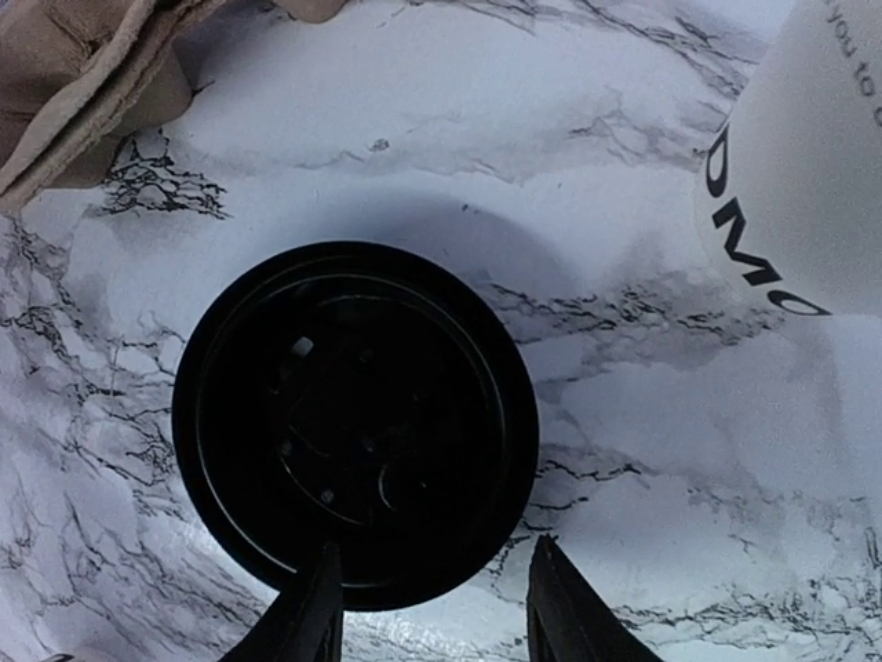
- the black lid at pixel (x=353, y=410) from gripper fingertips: 5.1 centimetres
